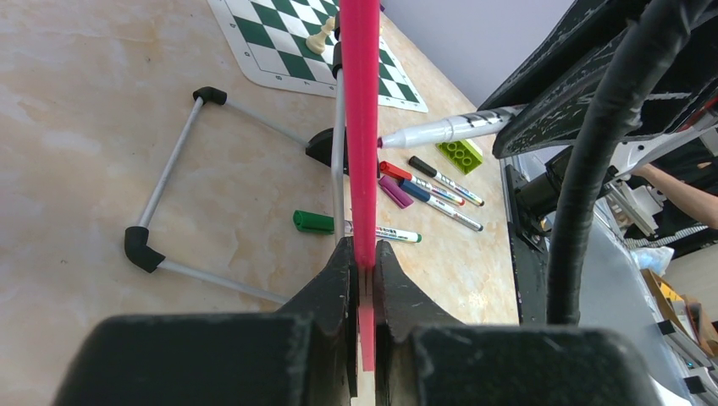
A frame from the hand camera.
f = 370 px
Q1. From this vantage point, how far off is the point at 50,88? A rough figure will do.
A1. Approximately 0.21 m.

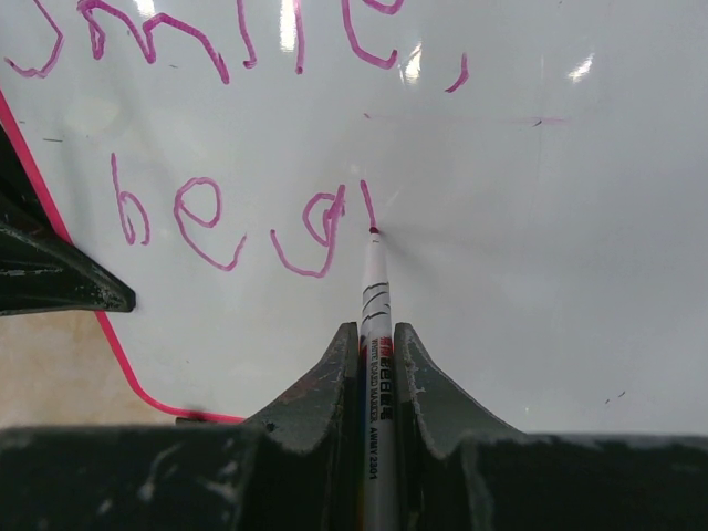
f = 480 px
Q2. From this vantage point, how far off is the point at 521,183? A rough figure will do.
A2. Approximately 0.17 m.

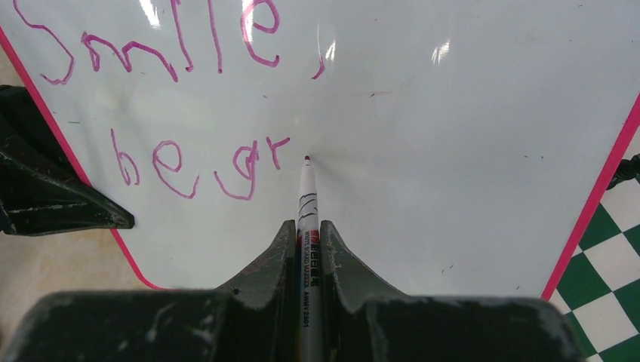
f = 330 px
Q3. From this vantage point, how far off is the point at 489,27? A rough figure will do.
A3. Approximately 0.15 m.

